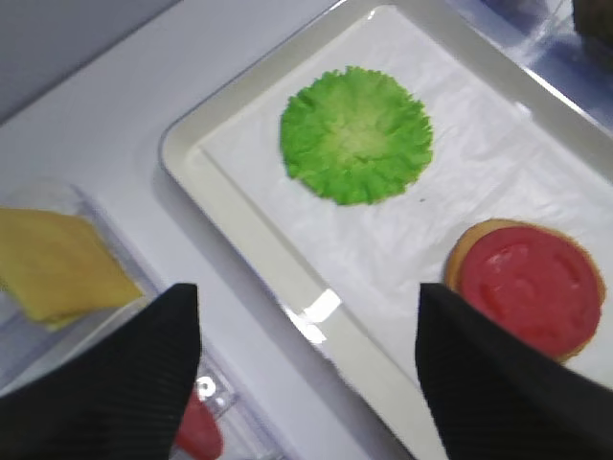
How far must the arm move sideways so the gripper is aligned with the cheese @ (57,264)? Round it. Left 15 cm.
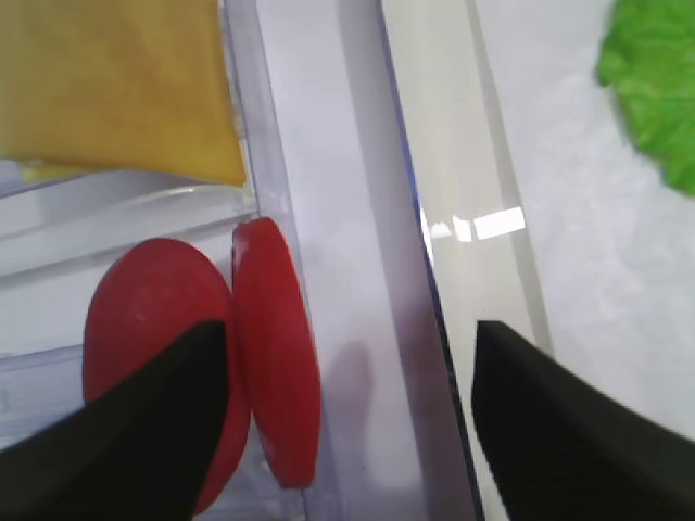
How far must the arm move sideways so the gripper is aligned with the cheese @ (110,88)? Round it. Left 7 cm.
